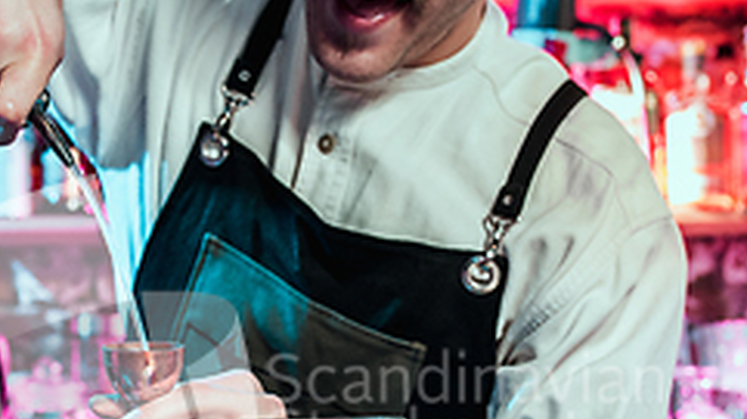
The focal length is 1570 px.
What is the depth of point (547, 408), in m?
1.31
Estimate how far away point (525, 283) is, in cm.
138.4
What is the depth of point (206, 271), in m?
1.41
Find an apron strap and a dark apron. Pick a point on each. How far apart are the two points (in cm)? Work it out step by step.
Apron strap: pixel (516, 190), depth ≈ 134.9 cm
Dark apron: pixel (302, 346), depth ≈ 139.7 cm
Difference across the image ≈ 22.5 cm
Depth difference = 139.7 − 134.9 = 4.8 cm
Total distance = √(difference across the image² + depth difference²) = √(22.5² + 4.8²) = 23.0 cm
